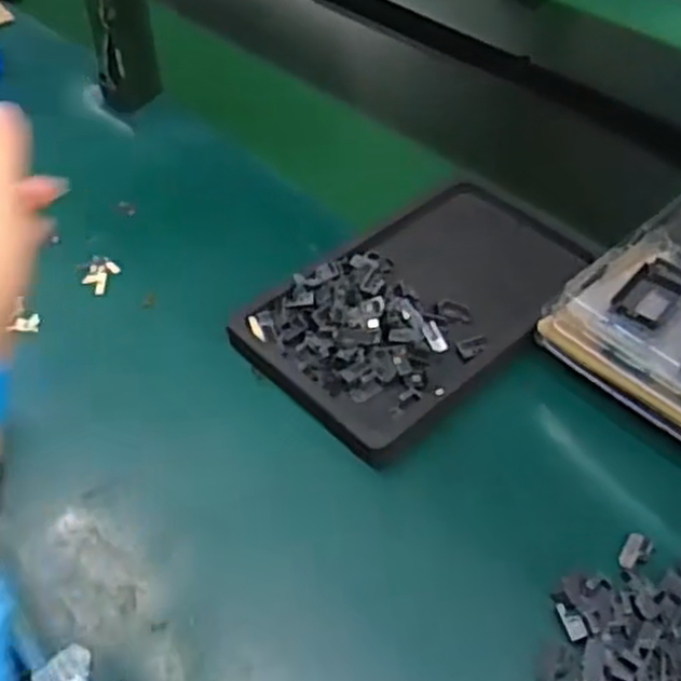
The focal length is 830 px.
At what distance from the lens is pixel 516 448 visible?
51.0cm

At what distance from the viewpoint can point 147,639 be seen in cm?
44.6

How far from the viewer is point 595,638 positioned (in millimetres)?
425

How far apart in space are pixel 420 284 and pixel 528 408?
13.7 centimetres

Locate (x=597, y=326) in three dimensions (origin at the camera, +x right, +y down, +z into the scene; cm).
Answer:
(15.9, -0.9, 50.5)

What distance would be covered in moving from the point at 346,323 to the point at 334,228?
13.9 centimetres

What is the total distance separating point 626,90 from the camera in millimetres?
1055

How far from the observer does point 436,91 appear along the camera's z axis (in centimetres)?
107.0

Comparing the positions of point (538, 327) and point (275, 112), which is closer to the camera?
point (538, 327)

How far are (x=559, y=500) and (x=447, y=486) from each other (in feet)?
0.220

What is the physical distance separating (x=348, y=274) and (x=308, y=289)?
1.21 inches

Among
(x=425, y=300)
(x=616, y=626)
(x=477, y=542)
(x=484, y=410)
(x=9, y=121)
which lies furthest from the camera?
(x=425, y=300)

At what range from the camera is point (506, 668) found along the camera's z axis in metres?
0.425

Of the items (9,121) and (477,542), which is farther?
(477,542)

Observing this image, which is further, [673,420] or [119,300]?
[119,300]

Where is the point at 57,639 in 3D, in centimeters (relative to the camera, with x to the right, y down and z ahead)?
(-14.4, 15.3, 44.6)

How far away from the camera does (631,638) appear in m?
0.422

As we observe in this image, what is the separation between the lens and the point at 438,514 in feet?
1.624

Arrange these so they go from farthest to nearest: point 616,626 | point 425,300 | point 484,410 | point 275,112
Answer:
point 275,112 → point 425,300 → point 484,410 → point 616,626

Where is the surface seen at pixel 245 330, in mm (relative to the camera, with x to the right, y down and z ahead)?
(-64, -7, 575)

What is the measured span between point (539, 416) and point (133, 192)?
39.2cm

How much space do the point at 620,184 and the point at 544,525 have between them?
427 mm

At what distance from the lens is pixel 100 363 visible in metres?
0.565
